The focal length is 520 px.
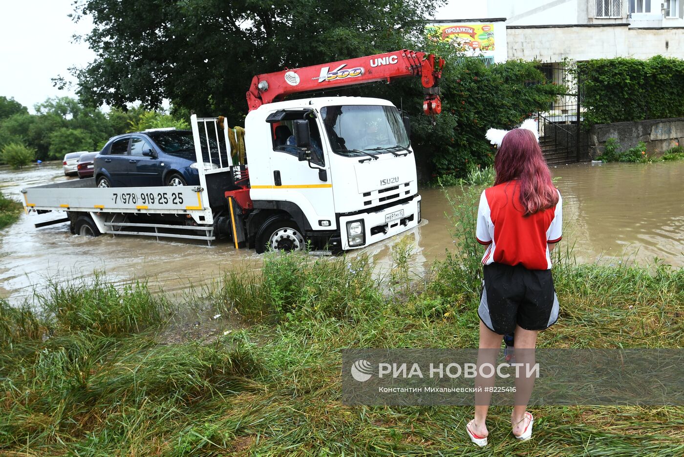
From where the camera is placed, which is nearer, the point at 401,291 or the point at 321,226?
the point at 401,291

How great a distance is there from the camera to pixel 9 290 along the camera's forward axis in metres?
7.93

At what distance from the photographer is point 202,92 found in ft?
43.4

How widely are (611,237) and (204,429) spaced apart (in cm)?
674

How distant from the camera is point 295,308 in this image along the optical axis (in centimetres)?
512

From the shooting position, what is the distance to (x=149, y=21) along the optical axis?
478 inches

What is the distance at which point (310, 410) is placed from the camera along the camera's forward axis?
10.9 ft

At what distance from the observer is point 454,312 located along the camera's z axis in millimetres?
4594

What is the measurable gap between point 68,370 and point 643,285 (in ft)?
16.6

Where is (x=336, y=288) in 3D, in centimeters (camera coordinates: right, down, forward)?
(-5, 61, 519)

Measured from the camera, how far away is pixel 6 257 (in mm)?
10359

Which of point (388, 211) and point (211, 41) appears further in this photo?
point (211, 41)

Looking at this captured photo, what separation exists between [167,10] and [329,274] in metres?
8.64

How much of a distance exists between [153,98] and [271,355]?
37.4 feet

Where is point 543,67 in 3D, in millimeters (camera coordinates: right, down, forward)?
(7914, -6318, 20312)

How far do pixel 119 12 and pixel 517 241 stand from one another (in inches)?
502

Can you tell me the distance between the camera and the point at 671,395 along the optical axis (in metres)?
3.20

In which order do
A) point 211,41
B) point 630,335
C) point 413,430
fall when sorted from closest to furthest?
point 413,430 < point 630,335 < point 211,41

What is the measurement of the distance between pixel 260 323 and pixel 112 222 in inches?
285

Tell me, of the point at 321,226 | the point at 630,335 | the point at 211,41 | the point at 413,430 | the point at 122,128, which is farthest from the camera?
the point at 122,128

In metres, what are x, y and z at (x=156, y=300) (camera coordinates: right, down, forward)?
(-2.05, 0.79, 5.71)

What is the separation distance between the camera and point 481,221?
2789 mm

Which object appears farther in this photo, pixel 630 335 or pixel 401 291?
pixel 401 291
